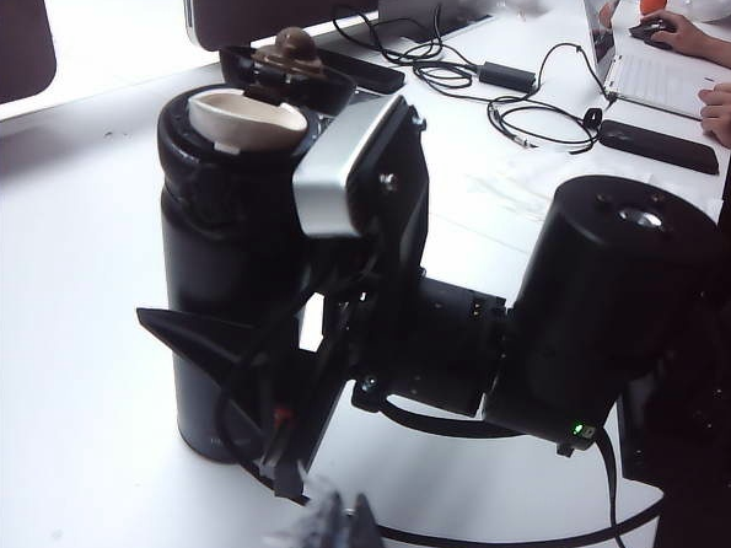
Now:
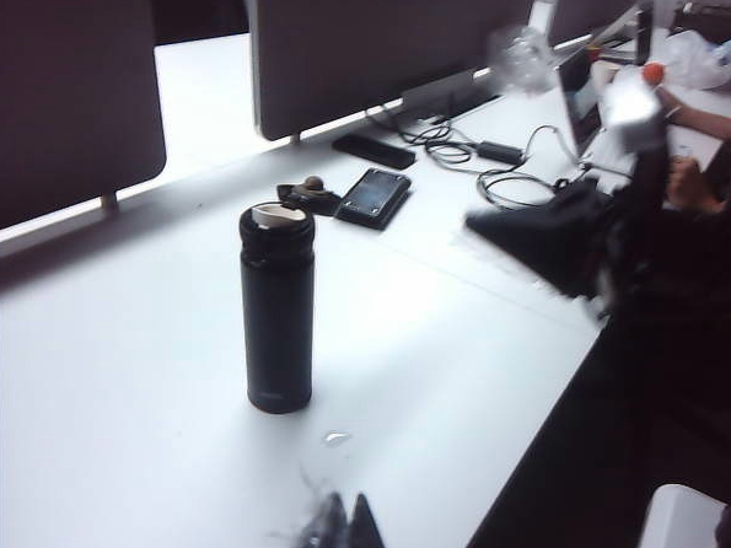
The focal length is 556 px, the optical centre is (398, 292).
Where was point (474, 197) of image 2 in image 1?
[488, 129]
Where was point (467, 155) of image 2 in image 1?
[467, 79]
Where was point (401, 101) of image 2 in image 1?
[377, 14]
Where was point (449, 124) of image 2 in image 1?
[439, 42]
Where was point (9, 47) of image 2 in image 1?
out of view
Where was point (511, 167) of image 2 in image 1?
[524, 95]
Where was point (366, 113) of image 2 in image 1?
[335, 25]
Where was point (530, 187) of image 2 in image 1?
[553, 119]
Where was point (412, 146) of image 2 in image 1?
[397, 67]
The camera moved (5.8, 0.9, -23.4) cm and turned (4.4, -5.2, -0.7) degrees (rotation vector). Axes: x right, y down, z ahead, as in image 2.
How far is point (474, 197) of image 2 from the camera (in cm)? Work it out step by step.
Match in image 1: (488, 129)
Lens distortion: small
Corrected for the turn = (488, 129) rotated by (-4.4, 5.2, 0.7) degrees = (540, 173)
Disparity in x = 540 - 474 = 66 px
Pixels from centre = 540 - 398 = 142 px
Depth = (focal length * move right - pixels from centre * move ahead) / disparity = (556 * 5.8 - 142 * (-23.4)) / 66 = (3224.8 - (-3322.8)) / 66 = 6547.6 / 66 = 99.2 cm
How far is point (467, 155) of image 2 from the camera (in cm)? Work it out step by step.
Match in image 1: (467, 79)
Lens distortion: small
Corrected for the turn = (467, 79) rotated by (-4.4, 5.2, 0.7) degrees = (519, 125)
Disparity in x = 519 - 467 = 52 px
Pixels from centre = 519 - 398 = 121 px
Depth = (focal length * move right - pixels from centre * move ahead) / disparity = (556 * 5.8 - 121 * (-23.4)) / 52 = (3224.8 - (-2831.4)) / 52 = 6056.2 / 52 = 116.5 cm
